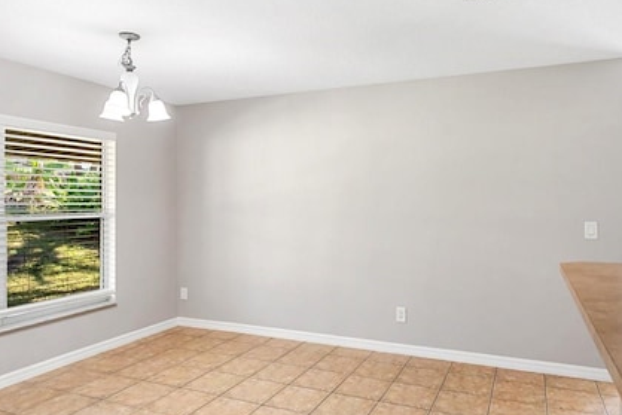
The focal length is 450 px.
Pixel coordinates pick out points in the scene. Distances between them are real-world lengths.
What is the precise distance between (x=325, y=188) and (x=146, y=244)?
6.16 feet

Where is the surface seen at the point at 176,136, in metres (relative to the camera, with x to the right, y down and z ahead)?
(-1.42, -0.77, 4.95)

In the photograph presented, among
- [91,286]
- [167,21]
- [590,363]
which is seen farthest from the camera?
[91,286]

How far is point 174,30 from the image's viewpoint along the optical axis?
2818mm

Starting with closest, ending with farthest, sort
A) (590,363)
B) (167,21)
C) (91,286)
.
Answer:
(167,21)
(590,363)
(91,286)

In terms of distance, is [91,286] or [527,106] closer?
[527,106]

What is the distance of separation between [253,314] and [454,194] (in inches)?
90.8

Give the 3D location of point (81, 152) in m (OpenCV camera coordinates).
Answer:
(-1.95, -0.47, 4.03)

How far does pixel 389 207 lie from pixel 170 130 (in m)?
2.49

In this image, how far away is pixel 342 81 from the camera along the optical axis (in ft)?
12.8

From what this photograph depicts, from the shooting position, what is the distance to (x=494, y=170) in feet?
11.6

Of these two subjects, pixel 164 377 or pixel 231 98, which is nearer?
pixel 164 377

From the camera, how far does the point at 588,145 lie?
323cm

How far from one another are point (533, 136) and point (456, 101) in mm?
671

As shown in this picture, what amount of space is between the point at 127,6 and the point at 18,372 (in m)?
2.77

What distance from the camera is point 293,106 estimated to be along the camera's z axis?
4.35 metres

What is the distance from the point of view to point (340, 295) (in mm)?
4163

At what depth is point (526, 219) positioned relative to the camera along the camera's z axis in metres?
3.44

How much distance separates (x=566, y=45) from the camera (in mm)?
2887

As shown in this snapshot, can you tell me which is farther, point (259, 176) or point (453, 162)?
point (259, 176)

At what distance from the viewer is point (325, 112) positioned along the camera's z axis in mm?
4199

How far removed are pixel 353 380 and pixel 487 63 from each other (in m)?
2.59

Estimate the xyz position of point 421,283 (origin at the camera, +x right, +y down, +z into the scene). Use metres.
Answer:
(0.96, 0.65, 3.81)
